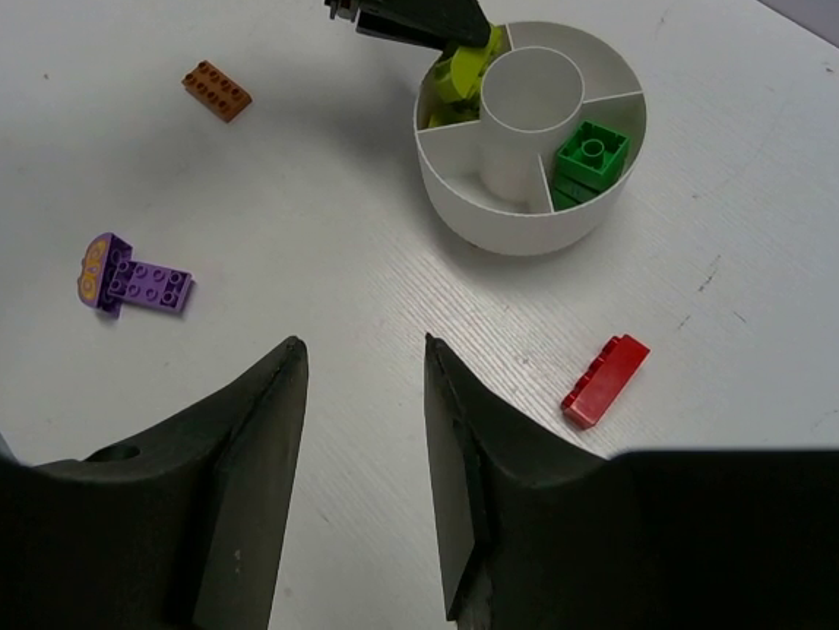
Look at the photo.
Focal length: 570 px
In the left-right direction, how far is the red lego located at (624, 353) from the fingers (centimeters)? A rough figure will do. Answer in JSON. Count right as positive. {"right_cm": 16}
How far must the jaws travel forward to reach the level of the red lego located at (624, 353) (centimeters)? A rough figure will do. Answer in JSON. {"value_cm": 12}
